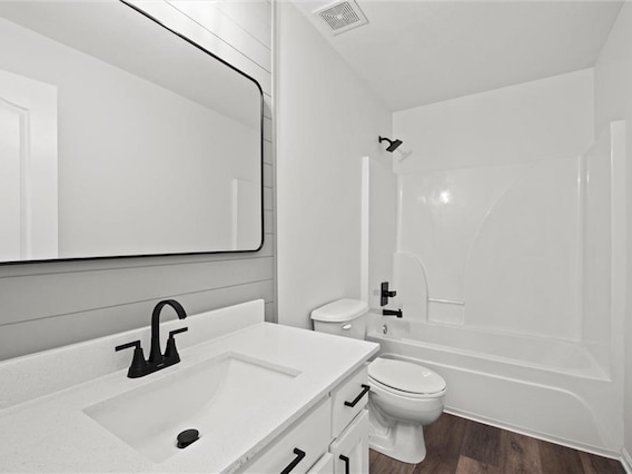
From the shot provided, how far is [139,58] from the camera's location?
1057mm

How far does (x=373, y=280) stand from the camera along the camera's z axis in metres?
2.69

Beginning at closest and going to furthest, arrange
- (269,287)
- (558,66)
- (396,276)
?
(269,287), (558,66), (396,276)

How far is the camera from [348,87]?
2.43m

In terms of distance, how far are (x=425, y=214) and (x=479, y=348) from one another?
4.08ft

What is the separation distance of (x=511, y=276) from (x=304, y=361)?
2.37 m

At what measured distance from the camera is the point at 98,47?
947 mm

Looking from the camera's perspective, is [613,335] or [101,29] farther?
[613,335]

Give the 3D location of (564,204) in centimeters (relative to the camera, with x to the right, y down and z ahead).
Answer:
(192, -25, 263)

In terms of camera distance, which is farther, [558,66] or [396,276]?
[396,276]

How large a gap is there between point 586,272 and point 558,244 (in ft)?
0.89

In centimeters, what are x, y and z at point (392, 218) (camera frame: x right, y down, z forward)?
(73, -18, 321)

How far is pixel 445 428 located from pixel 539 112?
2497 mm

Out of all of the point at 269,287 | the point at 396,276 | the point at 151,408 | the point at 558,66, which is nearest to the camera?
the point at 151,408

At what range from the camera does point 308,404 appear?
82 cm

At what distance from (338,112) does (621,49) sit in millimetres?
1632

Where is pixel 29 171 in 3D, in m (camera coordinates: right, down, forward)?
(-0.71, -0.16, 0.79)

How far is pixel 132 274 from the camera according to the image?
1.04m

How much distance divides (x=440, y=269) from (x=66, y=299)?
2.85 m

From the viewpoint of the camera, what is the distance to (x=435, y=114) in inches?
123

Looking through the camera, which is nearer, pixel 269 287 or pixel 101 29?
pixel 101 29

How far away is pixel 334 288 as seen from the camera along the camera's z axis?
2.19 m

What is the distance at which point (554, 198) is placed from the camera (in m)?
2.67
